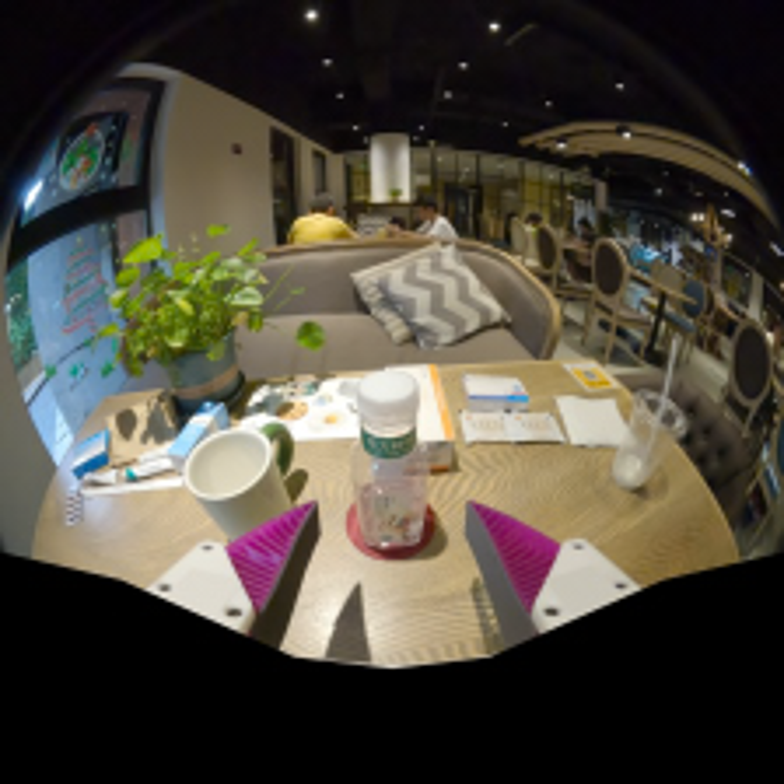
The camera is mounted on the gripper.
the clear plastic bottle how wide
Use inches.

2.1

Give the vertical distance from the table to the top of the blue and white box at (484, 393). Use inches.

0.9

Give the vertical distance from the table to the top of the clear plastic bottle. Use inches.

6.5

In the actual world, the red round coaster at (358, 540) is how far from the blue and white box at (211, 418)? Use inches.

10.1

